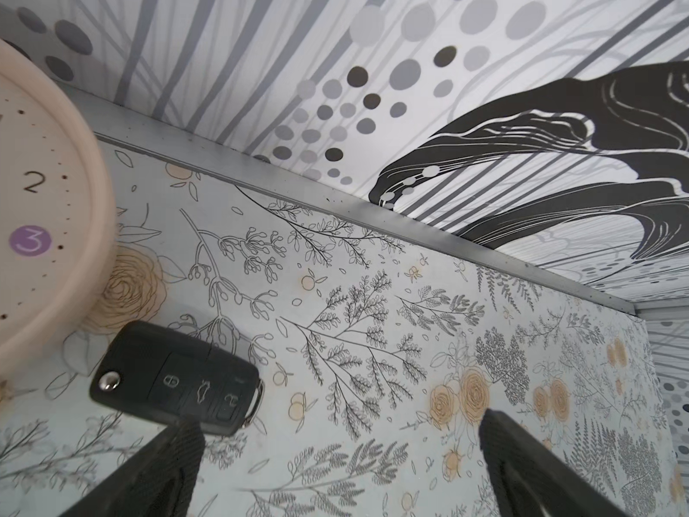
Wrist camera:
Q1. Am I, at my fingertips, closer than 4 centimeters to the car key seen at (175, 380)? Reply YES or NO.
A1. NO

